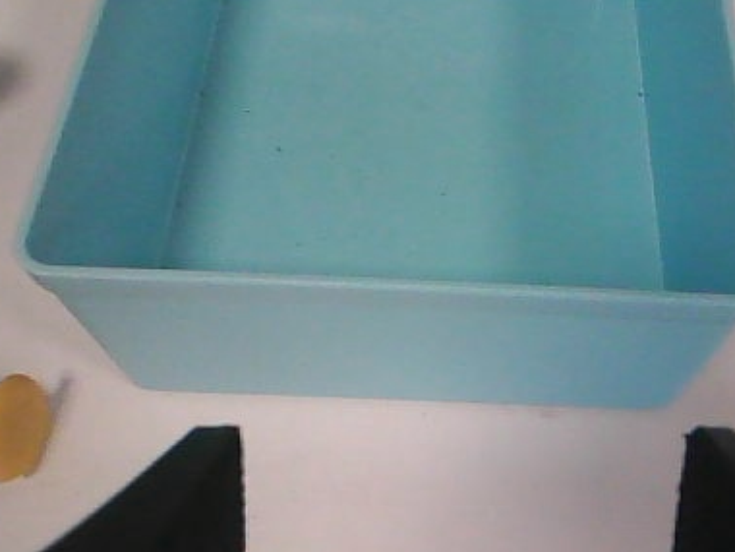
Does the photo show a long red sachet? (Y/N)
N
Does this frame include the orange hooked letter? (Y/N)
N
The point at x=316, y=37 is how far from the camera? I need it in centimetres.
around 48.2 centimeters
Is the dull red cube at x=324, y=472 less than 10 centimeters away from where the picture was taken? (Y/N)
I can't see the dull red cube here.
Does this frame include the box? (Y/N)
Y
